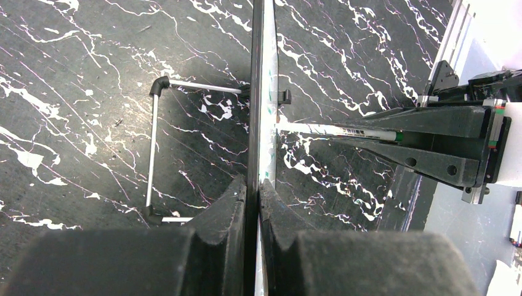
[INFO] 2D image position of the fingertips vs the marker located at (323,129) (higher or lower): Lower
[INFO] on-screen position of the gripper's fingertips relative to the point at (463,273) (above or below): Above
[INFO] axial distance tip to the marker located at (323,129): 111mm
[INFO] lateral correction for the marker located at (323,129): Right
